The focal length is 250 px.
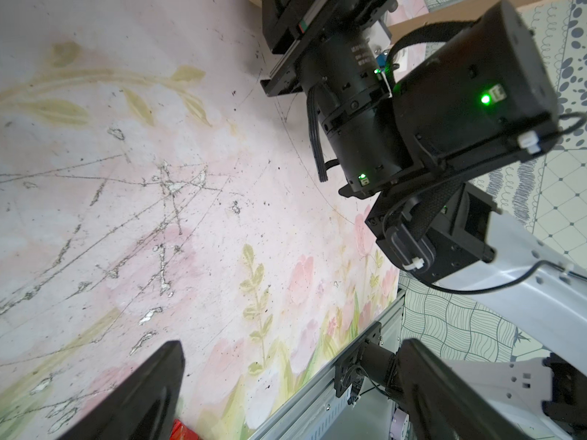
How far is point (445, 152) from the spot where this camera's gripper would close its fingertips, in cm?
13.7

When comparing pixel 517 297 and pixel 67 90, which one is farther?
pixel 517 297

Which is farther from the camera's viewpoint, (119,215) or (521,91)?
(119,215)

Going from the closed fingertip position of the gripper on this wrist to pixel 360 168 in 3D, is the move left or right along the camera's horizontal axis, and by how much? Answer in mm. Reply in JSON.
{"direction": "right", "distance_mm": 50}

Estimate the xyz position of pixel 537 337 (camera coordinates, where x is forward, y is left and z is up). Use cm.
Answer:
(20.7, -20.1, -9.1)

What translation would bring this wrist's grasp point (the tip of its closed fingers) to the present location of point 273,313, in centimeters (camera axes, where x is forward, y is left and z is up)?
(21.3, 2.4, -6.0)

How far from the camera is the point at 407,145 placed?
0.158 m

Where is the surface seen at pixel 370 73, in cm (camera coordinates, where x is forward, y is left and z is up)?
(17.1, -5.4, 9.6)

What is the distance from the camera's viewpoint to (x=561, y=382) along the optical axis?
258mm

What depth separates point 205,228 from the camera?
22.2 cm

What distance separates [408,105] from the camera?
0.475 ft

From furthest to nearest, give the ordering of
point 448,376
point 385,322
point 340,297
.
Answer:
point 385,322 → point 340,297 → point 448,376

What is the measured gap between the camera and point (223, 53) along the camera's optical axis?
0.692ft

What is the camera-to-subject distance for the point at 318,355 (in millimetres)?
410

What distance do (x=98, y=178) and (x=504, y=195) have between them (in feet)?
2.564

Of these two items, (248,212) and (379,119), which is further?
(248,212)

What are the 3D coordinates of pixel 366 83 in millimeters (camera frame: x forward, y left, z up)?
(170, -51, 89)

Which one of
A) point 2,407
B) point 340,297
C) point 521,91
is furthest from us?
point 340,297

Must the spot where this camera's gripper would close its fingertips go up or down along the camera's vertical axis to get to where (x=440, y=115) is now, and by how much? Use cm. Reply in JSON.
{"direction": "up", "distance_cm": 10.2}

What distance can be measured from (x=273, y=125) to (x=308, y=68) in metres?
0.093

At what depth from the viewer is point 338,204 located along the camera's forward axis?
1.295 feet

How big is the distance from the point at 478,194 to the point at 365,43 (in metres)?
0.144

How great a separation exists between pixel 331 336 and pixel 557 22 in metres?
0.784

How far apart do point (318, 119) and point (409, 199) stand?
91mm

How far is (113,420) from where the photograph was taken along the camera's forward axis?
0.061m

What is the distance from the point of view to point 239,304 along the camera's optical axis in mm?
265

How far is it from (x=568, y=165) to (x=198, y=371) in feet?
2.567
